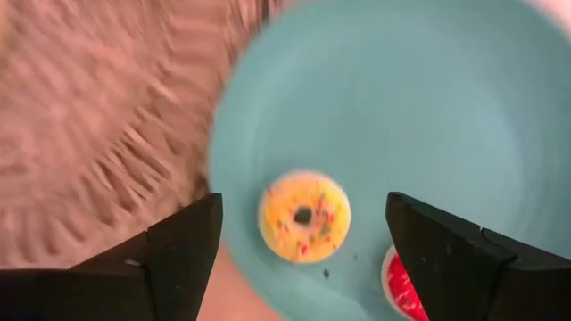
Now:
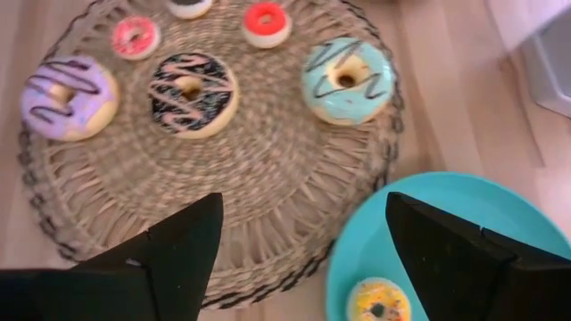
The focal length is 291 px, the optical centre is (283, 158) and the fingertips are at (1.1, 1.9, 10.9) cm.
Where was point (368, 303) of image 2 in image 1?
[283, 211]
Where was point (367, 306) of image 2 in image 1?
[281, 216]
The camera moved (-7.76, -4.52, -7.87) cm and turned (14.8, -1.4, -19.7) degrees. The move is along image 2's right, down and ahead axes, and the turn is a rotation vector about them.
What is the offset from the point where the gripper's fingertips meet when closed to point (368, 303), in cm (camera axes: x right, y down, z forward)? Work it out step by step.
In image 1: (283, 211)
Lens distortion: small
Corrected for the turn = (283, 211) rotated by (-14.8, 1.4, 19.7) degrees = (257, 291)
Disparity in x = 257 - 368 = -111 px
Pixels from centre = 257 - 283 = -26 px
Depth = (focal length * move right - pixels from centre * move ahead) / disparity = (291 * (-7.76) - (-26) * (-7.87)) / (-111) = (-2258.16 - 204.62) / (-111) = -2462.78 / (-111) = 22.2 cm
Right of the camera ~ 6.6 cm
Down from the camera ~ 11.2 cm
From the fingertips = (right, down, depth) - fingertips = (6.6, 11.2, 22.2) - (1.1, 1.9, 10.9) = (5.5, 9.3, 11.3) cm
Between the fingers? no
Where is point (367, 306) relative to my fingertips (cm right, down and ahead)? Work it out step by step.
In image 1: (281, 216)
Lens distortion: small
Corrected for the turn = (281, 216) rotated by (-14.8, 1.4, 19.7) degrees = (253, 295)
Disparity in x = 253 - 367 = -114 px
Pixels from centre = 253 - 283 = -30 px
Depth = (focal length * move right - pixels from centre * move ahead) / disparity = (291 * (-7.76) - (-30) * (-7.87)) / (-114) = (-2258.16 - 236.1) / (-114) = -2494.26 / (-114) = 21.9 cm
Right of the camera = (x - centre x) * depth / focal length = (367 - 283) * 21.9 / 291 = 6.3 cm
Down from the camera = (y - centre y) * depth / focal length = (306 - 158) * 21.9 / 291 = 11.1 cm
From the fingertips = (right, down, depth) - fingertips = (6.3, 11.1, 21.9) - (1.1, 1.9, 10.9) = (5.2, 9.2, 11.0) cm
Between the fingers? no
